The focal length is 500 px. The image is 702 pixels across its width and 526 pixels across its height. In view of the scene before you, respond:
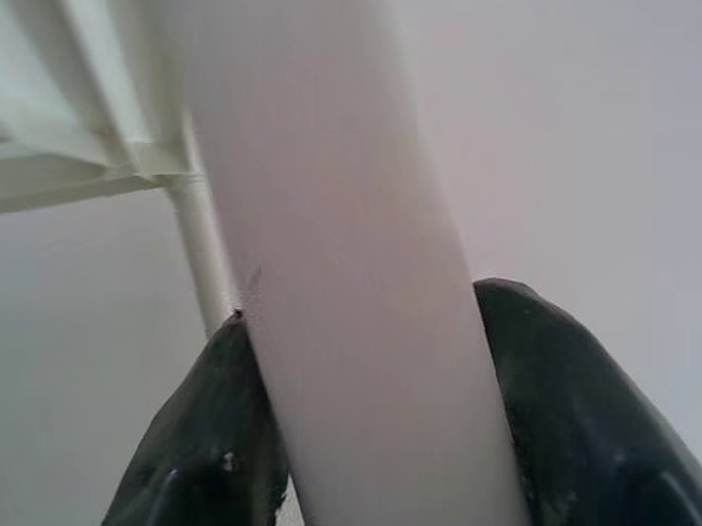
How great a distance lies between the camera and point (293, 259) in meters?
0.067

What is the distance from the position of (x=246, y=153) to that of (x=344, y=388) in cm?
3.5

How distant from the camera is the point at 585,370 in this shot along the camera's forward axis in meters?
0.062

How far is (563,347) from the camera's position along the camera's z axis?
0.065 meters

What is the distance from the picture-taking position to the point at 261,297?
69 mm

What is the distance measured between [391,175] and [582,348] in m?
0.035

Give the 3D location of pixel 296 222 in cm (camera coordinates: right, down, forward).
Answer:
(-0.7, -0.6, 6.7)

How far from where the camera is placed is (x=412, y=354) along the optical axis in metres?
0.065

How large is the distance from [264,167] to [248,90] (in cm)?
1.1

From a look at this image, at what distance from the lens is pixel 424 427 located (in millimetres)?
63

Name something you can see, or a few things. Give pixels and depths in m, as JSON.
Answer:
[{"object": "white table leg", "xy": [340, 284], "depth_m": 0.065}]

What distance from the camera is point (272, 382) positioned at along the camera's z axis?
0.223ft

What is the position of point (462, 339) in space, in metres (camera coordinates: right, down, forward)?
(0.015, 0.011, 0.068)

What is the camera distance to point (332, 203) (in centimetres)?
6.6
